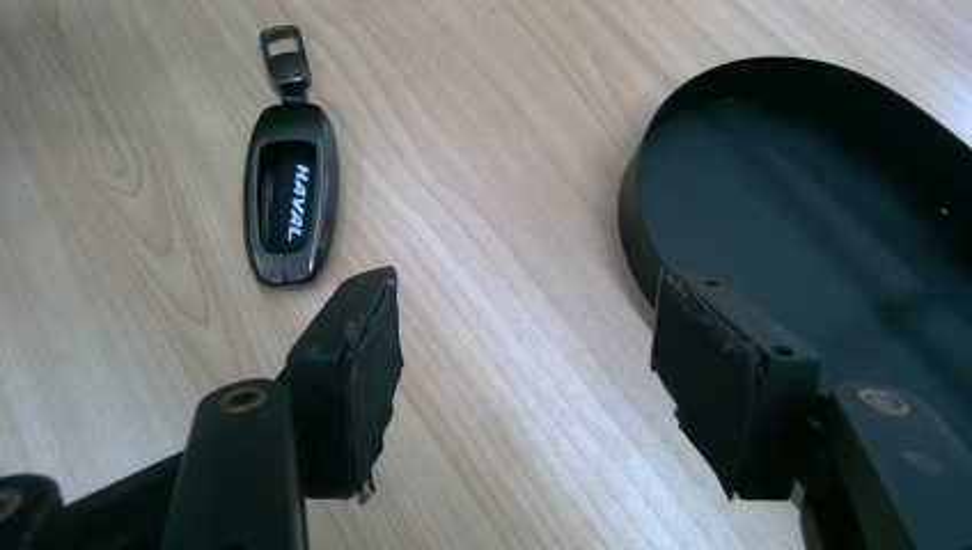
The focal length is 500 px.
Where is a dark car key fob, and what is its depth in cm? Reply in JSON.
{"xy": [292, 159], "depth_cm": 22.6}
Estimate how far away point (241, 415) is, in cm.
6.2
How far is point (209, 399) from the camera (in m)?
0.07
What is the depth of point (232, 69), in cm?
26.0
